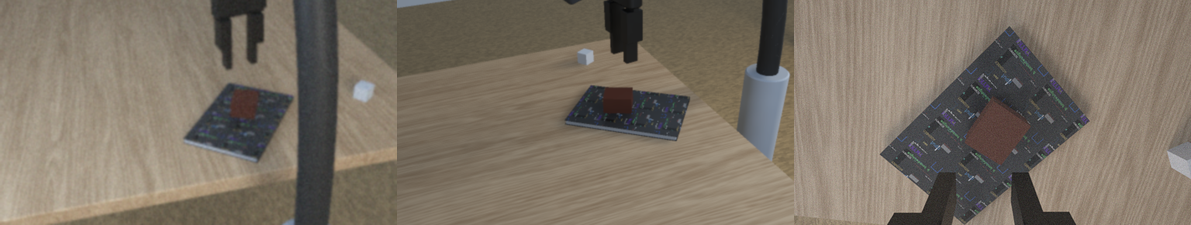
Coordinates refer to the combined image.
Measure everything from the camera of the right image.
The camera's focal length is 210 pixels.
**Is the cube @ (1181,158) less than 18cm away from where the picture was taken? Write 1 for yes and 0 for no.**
0

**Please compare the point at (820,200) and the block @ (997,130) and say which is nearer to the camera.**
The block @ (997,130)

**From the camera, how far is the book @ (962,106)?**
24.2cm

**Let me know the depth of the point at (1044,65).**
24.3cm

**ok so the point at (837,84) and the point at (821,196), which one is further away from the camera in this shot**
The point at (821,196)

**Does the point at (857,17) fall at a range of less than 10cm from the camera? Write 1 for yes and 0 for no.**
0

